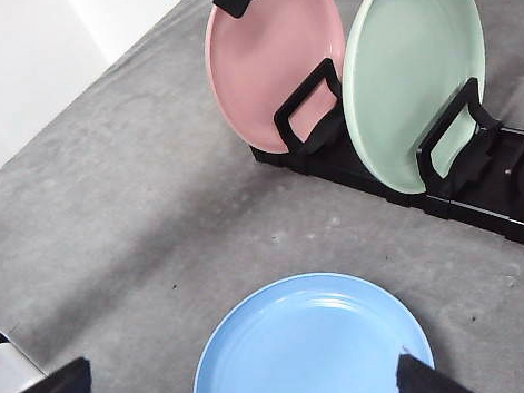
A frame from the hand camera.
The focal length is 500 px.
### tcp to the green plate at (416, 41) along the approach axis, how far
Use a full sentence.
In the pointing direction, the distance still to close between the jaws and the green plate is 39.2 cm.

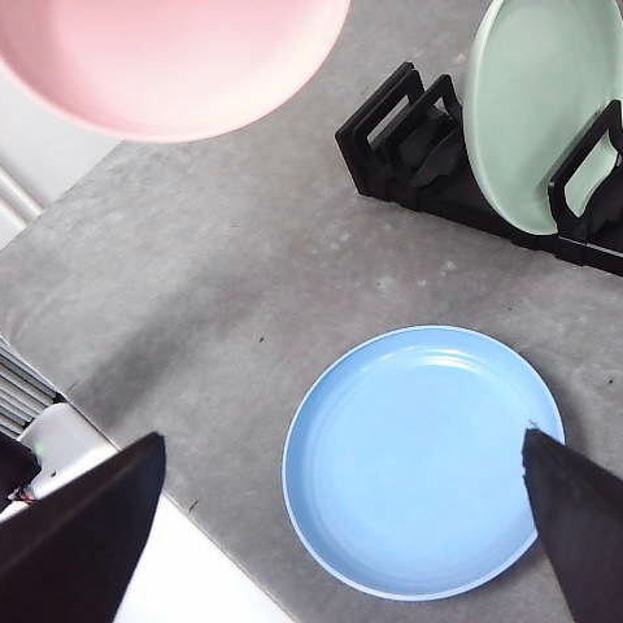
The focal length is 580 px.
### tcp to the green plate at (548, 59) along the approach axis, how far
Use a full sentence.
In the pointing direction, the distance still to close between the jaws and the green plate at (548, 59) is 39.0 cm.

